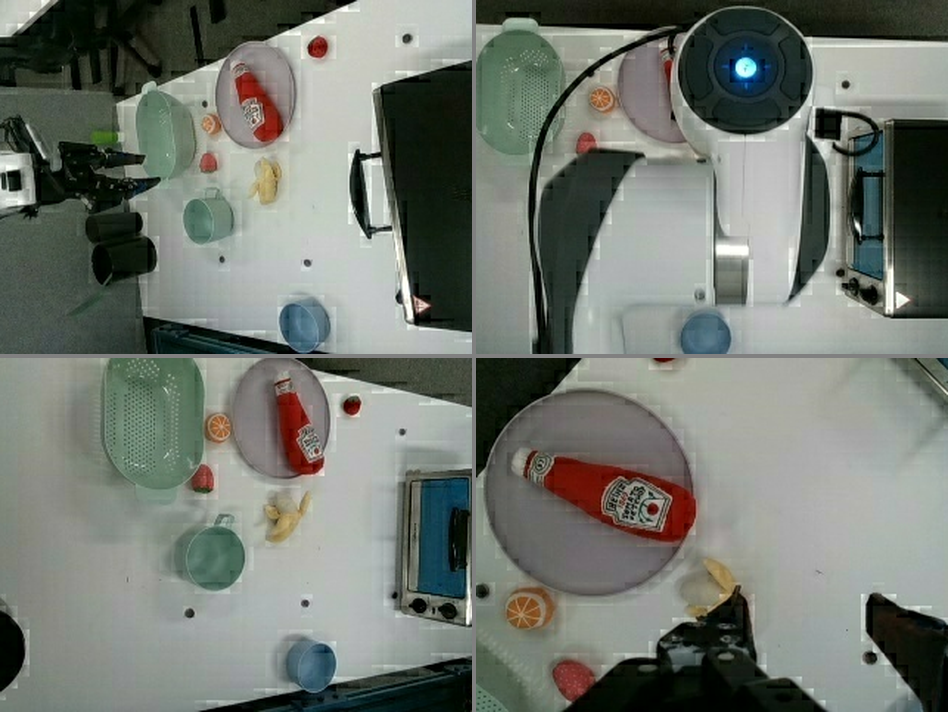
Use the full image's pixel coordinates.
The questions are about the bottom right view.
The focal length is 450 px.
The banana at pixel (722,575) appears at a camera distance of 0.565 m.
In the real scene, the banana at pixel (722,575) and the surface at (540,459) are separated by 0.258 m, point to point.
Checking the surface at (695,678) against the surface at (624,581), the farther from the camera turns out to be the surface at (624,581).
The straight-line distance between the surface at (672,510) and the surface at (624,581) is 0.115 m.
